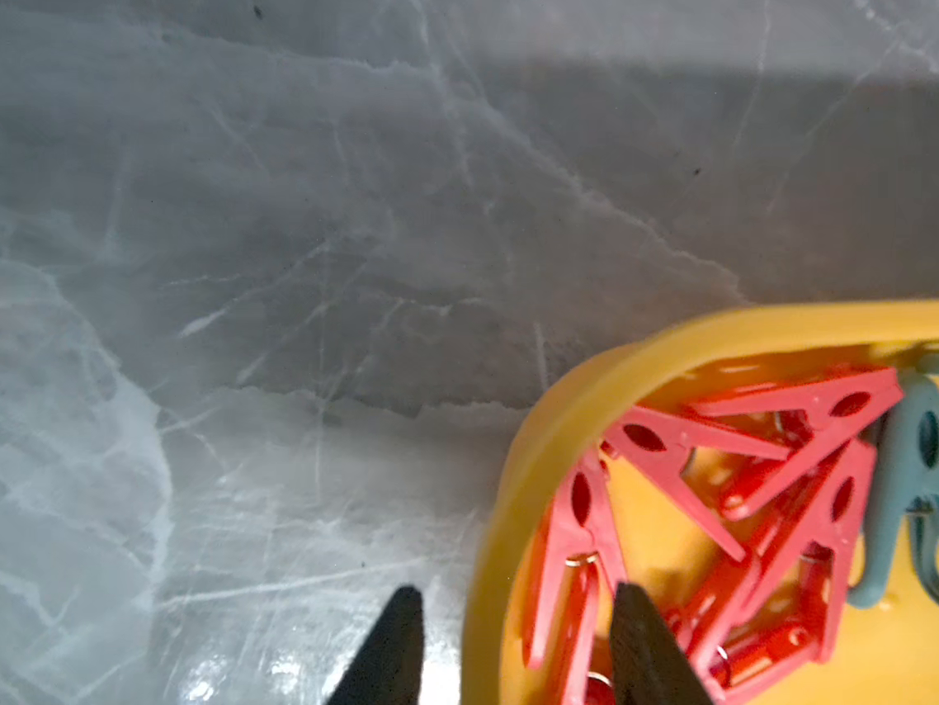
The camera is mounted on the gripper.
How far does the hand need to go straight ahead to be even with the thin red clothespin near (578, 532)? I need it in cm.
3.1 centimeters
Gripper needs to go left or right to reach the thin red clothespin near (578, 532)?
right
